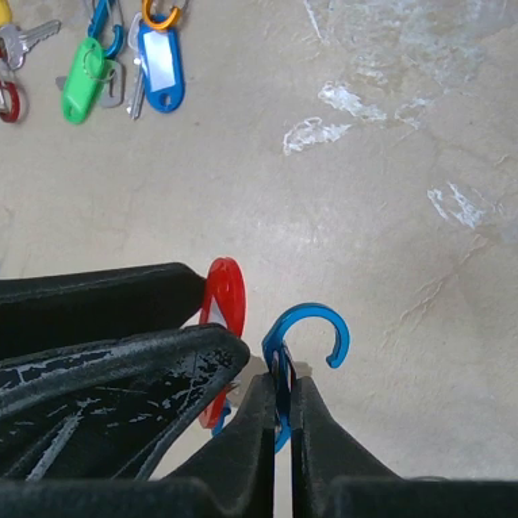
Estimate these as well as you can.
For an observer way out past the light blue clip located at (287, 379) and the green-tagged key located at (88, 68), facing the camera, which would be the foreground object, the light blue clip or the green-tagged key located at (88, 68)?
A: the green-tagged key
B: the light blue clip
A
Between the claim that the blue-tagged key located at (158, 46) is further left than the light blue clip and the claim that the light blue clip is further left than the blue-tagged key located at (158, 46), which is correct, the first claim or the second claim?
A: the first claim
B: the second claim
A
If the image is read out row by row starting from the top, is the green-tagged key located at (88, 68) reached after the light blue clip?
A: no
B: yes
A
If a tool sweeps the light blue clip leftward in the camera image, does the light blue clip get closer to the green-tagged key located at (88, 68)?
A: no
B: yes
B
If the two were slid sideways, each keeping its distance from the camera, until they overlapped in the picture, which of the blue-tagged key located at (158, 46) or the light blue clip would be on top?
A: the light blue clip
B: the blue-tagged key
A
